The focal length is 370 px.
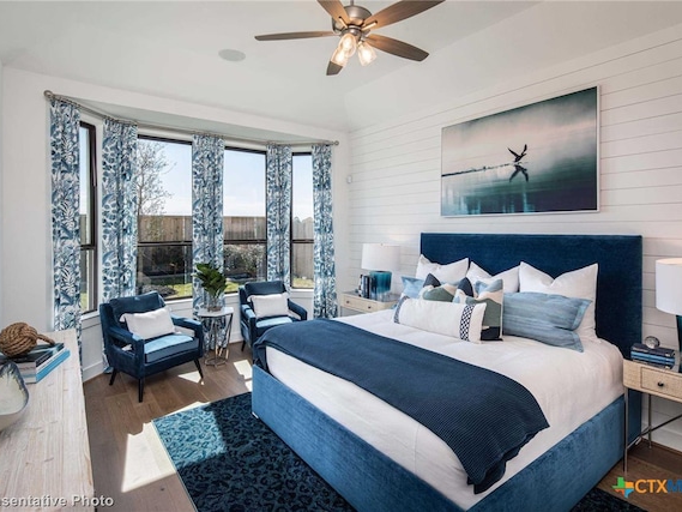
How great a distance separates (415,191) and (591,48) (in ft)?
6.92

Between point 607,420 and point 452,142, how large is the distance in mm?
2915

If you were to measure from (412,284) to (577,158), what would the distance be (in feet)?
5.93

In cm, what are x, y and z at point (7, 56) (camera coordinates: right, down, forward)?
(-277, -165, 302)

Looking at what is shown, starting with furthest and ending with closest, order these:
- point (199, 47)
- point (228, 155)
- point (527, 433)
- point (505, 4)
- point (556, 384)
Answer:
1. point (228, 155)
2. point (199, 47)
3. point (505, 4)
4. point (556, 384)
5. point (527, 433)

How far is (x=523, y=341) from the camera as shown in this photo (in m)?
2.76

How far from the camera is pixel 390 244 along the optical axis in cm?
499

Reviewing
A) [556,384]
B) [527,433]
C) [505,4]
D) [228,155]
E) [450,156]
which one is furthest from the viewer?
[228,155]

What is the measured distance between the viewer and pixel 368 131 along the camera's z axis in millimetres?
5273

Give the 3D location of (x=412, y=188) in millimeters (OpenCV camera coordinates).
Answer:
(887, -834, 4653)

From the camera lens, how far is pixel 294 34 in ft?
7.99

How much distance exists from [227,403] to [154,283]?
2.11 m

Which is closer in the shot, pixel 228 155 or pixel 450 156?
pixel 450 156

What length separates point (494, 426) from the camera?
5.41 feet

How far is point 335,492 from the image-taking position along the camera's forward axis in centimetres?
226

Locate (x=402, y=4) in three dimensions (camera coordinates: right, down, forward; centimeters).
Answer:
(34, -142, 211)

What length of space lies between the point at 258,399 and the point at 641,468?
9.03 feet

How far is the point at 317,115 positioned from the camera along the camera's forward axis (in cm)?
502

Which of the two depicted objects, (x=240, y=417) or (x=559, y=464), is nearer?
(x=559, y=464)

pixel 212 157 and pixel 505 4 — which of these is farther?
pixel 212 157

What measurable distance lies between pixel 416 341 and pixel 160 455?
6.55 ft

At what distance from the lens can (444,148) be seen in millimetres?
4226

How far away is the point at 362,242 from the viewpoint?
549 cm
